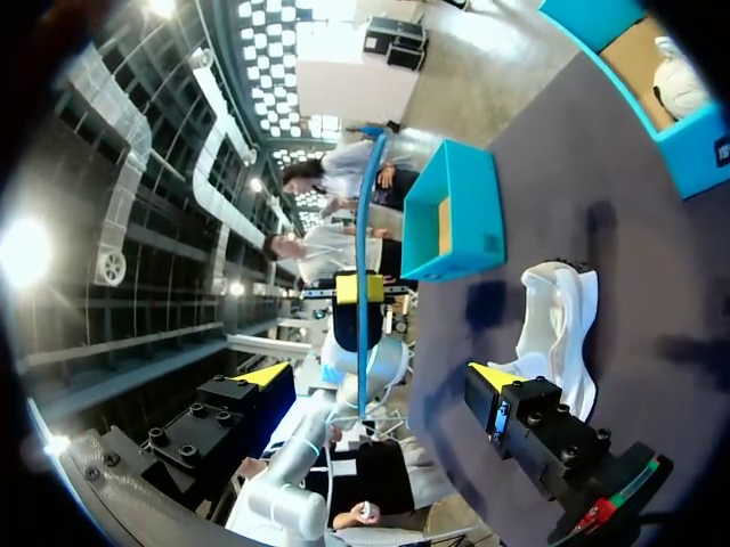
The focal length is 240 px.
If I'm looking through this camera, how far away is point x=432, y=179 (centimetres)? Format: JSON -> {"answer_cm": 68.6}
So how far is point x=432, y=179 from point x=575, y=298 (centimetres)? Format: JSON -> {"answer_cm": 57.1}
Depth to point x=204, y=223, please. Measure in centimetres. Format: JSON -> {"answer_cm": 478.2}
Guess how far point x=575, y=298 is from the lens. Measure in centimetres. Format: JSON -> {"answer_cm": 23.2}
Measure how far point x=204, y=223 and point x=524, y=419 are from each other. Measure in centimetres. Format: JSON -> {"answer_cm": 670.9}
